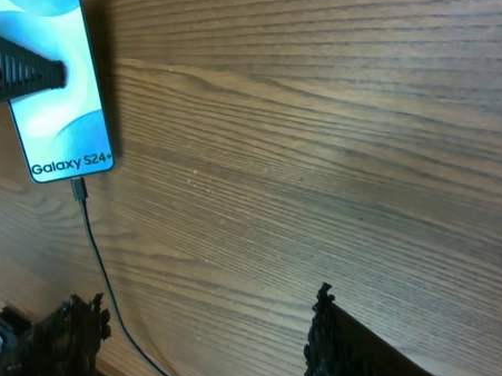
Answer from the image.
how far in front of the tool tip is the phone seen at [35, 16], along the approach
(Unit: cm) 24.3 centimeters.
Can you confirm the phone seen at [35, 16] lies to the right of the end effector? Nope.
